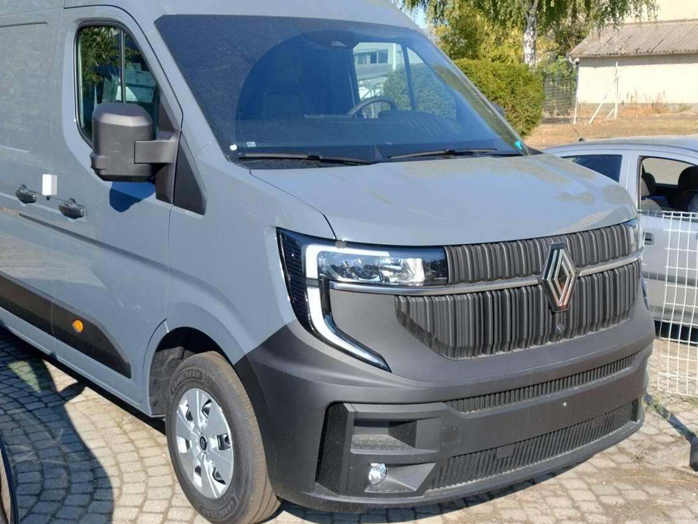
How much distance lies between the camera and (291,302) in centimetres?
345

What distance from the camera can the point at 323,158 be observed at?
3974mm

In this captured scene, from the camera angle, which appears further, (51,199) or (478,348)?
(51,199)

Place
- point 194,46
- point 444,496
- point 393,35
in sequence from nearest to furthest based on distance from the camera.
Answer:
point 444,496, point 194,46, point 393,35

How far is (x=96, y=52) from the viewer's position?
466 cm

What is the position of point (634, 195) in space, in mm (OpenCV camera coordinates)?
(2117, -496, 7364)

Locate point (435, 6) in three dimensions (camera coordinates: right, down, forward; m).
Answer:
(2.64, -7.91, 29.81)

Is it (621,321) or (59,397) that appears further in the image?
(59,397)

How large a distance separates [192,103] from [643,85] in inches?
1822

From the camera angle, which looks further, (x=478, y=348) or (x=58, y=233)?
(x=58, y=233)

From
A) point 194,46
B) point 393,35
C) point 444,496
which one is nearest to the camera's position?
point 444,496

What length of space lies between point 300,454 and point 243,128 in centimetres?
141

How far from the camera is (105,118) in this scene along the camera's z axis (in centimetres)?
389

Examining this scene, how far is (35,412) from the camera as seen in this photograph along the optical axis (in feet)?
17.4

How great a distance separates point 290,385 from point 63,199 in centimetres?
201

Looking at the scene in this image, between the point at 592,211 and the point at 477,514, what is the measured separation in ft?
4.73

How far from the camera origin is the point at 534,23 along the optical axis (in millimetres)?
29822

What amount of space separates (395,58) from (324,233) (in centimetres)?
186

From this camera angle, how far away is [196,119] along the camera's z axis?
3.97 meters

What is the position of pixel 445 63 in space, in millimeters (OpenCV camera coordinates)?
(524, -1082, 5272)

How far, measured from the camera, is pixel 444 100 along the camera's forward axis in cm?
487

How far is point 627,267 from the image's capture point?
13.9ft

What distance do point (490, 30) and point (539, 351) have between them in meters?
31.9
